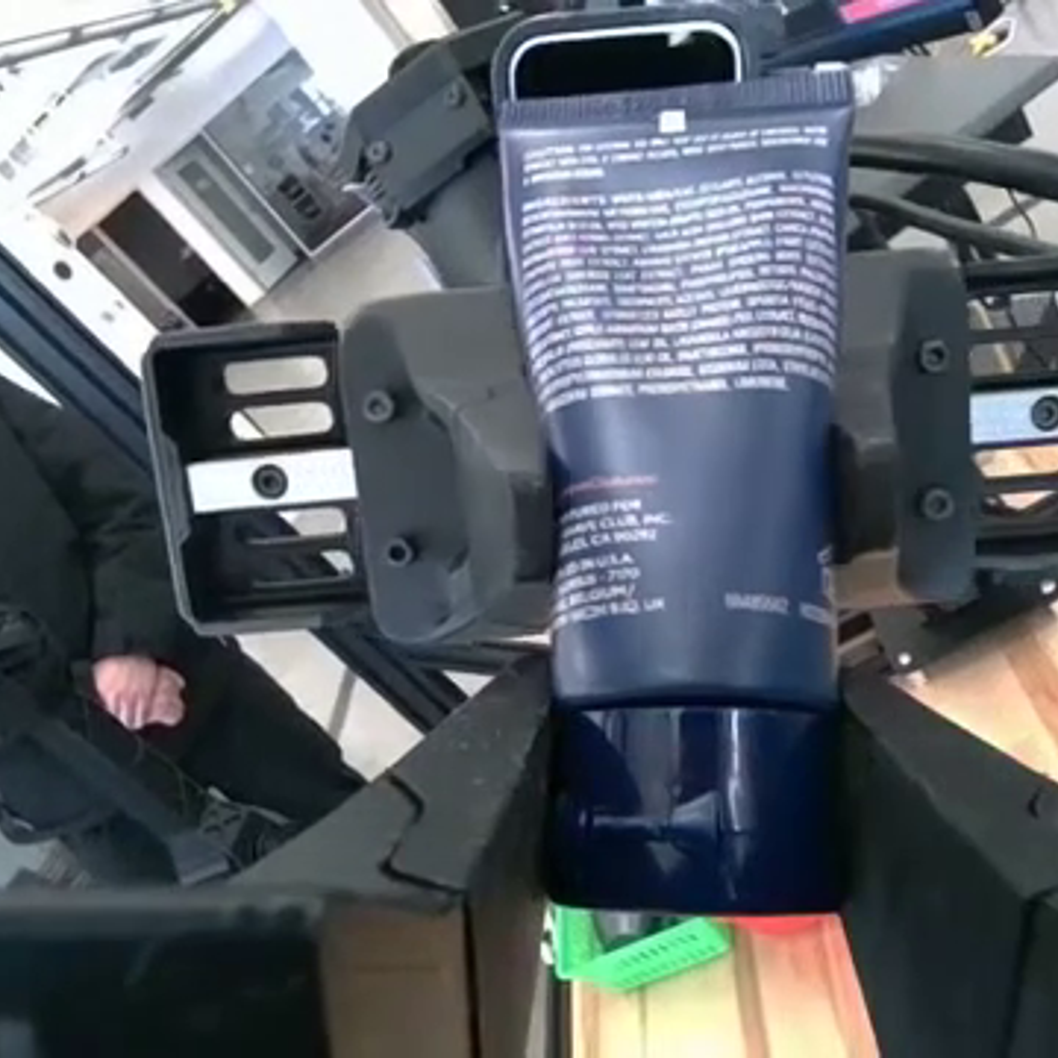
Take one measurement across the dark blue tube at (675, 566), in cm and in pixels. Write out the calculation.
True span ≈ 8.8 cm
Edge pixels: (675, 89), (675, 912)
Span in pixels = 912 - 89 = 823 px
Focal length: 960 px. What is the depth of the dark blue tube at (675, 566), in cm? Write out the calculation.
Distance from the camera = focal length · true span / span in pixels = 960 · 8.8 / 823 = 10.3 cm
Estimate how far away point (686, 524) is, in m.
0.094
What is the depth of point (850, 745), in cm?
8.9
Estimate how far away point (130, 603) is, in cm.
112.6
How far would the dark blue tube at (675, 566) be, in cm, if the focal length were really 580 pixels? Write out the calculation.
Distance from the camera = focal length · true span / span in pixels = 580 · 8.8 / 823 = 6.2 cm
